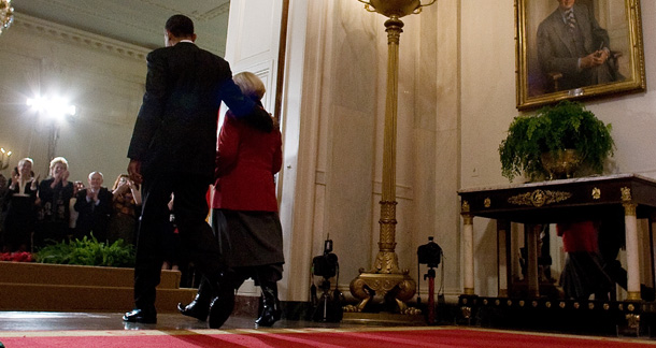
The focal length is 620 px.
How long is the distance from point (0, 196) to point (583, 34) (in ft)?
19.9

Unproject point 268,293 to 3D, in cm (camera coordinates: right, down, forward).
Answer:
(-31, 61, 315)

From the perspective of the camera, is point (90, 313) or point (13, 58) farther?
point (13, 58)

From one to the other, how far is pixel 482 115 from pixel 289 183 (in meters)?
1.70

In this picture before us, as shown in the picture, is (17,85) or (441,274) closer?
(441,274)

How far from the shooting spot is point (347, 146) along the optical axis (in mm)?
4613

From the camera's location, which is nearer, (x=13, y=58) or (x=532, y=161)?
(x=532, y=161)

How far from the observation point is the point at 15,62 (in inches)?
420

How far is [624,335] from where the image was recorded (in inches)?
128

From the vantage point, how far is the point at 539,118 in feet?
13.4

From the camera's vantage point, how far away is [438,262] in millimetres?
4164

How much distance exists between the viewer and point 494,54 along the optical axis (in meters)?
4.96

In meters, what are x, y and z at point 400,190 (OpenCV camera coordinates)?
(0.58, 0.13, 4.91)

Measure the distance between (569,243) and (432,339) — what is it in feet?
6.52

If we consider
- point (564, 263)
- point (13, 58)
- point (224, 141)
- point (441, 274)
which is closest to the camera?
point (224, 141)

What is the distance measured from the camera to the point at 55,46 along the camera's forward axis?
11.2 m

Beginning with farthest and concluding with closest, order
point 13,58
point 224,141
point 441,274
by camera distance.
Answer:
point 13,58 > point 441,274 > point 224,141

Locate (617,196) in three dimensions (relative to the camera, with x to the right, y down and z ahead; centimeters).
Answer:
(157, 12, 334)

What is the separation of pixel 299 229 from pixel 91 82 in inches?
344

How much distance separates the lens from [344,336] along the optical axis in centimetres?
242

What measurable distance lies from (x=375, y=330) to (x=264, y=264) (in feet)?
2.30

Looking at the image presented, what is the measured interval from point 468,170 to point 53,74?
29.1ft

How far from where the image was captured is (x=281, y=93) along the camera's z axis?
460 centimetres
